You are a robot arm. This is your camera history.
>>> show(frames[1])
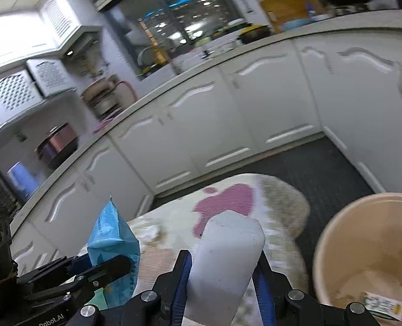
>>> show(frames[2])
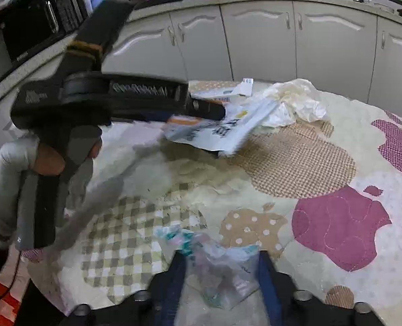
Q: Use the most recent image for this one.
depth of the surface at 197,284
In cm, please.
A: Roughly 11.4cm from the viewpoint.
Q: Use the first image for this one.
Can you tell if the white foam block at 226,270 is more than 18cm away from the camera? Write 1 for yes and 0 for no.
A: 0
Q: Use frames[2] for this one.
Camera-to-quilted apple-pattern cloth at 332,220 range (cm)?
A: I'd say 12.9cm.
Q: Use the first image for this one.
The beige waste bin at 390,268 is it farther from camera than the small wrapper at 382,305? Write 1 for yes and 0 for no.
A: 1
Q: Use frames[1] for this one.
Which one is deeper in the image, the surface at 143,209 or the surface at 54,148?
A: The surface at 143,209 is more distant.
